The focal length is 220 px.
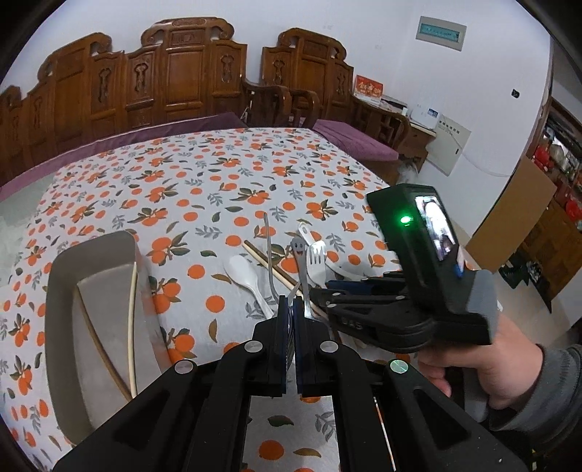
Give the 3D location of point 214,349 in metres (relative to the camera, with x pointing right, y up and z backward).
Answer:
(-0.072, -0.097, -0.189)

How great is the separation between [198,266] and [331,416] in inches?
8.58

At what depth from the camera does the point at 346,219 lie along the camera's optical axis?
1.213 feet

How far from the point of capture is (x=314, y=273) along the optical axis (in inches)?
10.88

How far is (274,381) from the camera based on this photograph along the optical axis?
0.217ft

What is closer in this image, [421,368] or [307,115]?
[421,368]

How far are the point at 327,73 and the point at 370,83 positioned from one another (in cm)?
40.4

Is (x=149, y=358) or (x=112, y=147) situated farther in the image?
(x=112, y=147)

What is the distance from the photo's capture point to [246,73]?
1018mm

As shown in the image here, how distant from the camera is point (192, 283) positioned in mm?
233

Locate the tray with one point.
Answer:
(66, 291)

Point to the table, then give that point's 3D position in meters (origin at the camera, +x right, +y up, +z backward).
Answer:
(182, 182), at (-0.199, 0.120, -0.365)

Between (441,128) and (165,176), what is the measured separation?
6.079ft

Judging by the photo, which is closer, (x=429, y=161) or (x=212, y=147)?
(x=212, y=147)

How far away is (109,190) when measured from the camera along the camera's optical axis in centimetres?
31.4

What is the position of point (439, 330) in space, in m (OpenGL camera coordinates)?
(0.090, -0.050, -0.106)

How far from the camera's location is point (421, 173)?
5.146 ft

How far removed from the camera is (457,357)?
100 millimetres

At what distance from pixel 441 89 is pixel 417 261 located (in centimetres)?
196.2
